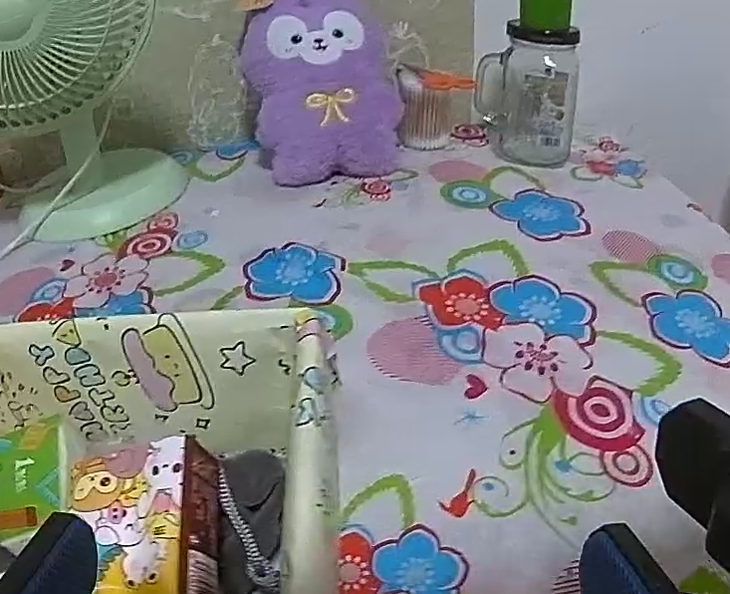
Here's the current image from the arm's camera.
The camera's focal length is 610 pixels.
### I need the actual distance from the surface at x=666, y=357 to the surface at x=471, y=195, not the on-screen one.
9.5 inches

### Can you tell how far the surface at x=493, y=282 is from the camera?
16.7 inches

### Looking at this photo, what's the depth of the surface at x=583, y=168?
23.5 inches

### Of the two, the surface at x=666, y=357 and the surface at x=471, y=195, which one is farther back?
The surface at x=471, y=195

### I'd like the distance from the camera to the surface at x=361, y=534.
10.3 inches

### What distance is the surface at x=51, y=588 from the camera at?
3.3 inches

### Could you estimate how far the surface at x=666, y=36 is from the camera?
26.8 inches

